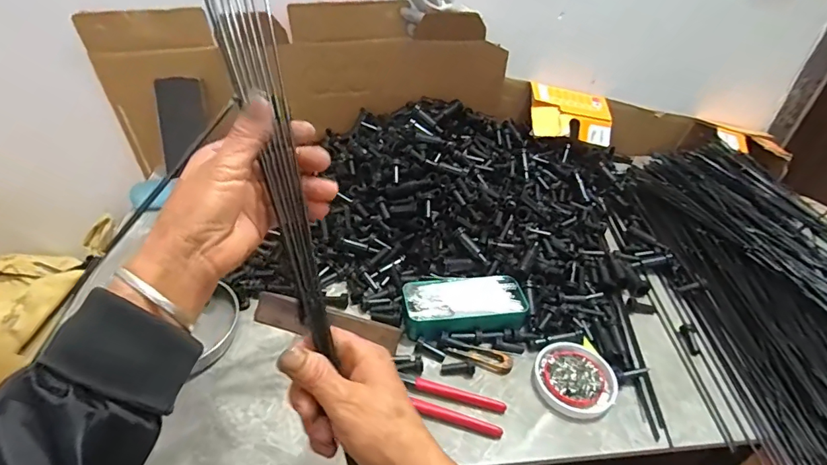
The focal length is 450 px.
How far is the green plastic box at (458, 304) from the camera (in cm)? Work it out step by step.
Edge pixels: (403, 314), (528, 301)
Real size ≈ 15.7 cm
Apparent size = sqrt((528 - 403)^2 + (314 - 301)^2) = 126 px
Depth = focal length * real size / apparent size = 450 * 15.7 / 126 = 56.1 cm
